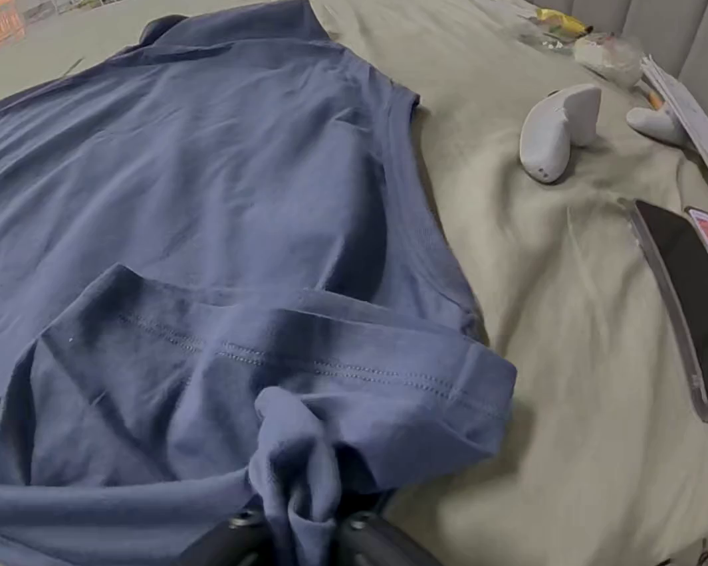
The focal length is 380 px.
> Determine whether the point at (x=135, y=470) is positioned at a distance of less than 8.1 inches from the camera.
Yes.
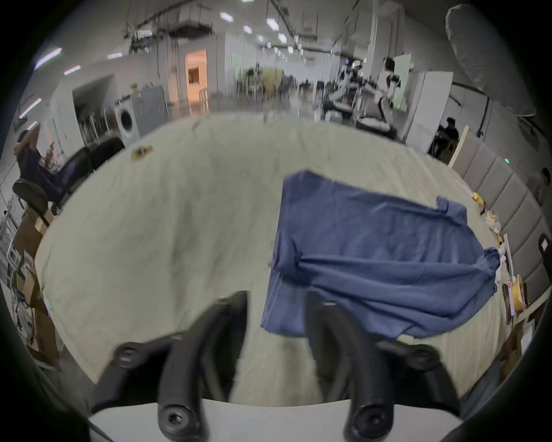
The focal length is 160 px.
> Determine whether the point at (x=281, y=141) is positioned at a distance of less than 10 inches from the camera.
No.
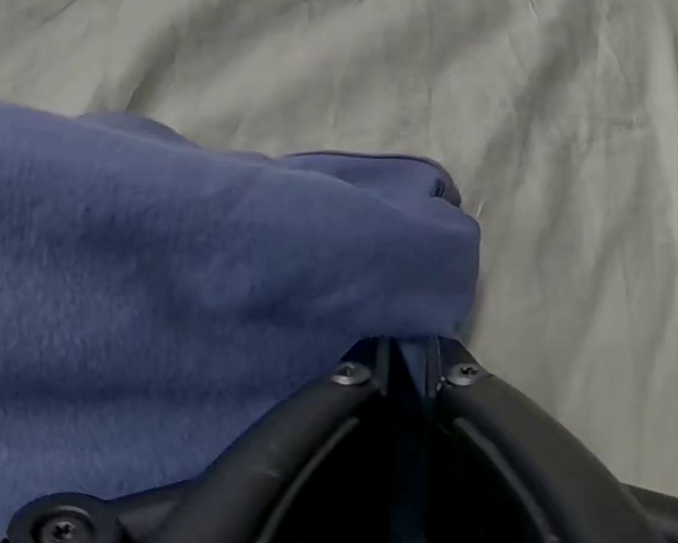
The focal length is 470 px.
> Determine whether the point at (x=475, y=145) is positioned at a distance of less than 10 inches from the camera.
Yes.
